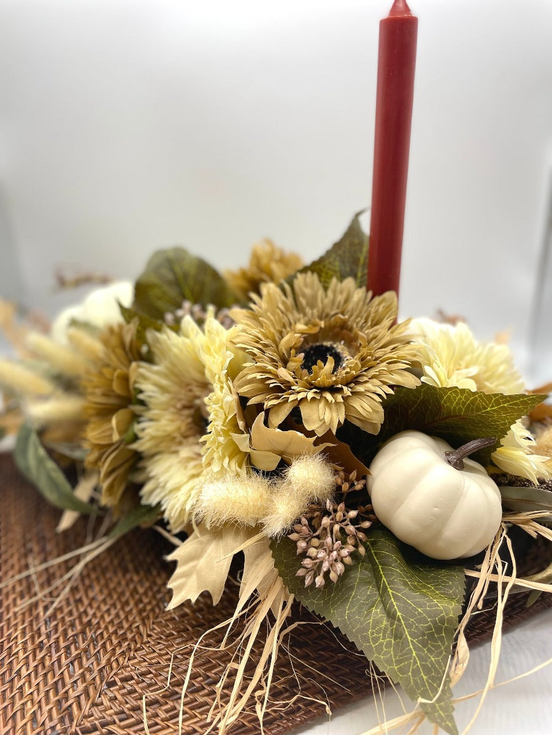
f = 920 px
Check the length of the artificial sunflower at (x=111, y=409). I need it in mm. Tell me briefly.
Estimated 107 millimetres.
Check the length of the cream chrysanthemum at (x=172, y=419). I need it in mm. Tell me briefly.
Estimated 122 millimetres.
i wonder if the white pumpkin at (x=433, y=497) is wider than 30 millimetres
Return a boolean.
true
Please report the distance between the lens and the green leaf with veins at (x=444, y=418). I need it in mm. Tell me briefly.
About 476 millimetres.
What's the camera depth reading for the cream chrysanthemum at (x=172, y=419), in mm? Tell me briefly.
About 532 millimetres.
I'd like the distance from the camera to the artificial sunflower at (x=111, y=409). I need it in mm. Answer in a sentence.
Its depth is about 546 millimetres.
